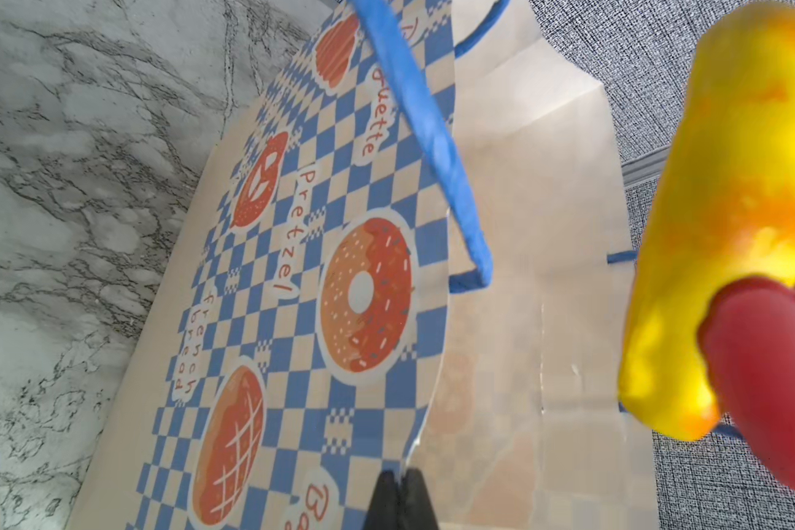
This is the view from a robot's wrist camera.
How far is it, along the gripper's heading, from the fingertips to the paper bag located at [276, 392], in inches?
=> 1.4 inches
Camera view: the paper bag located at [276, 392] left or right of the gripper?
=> left
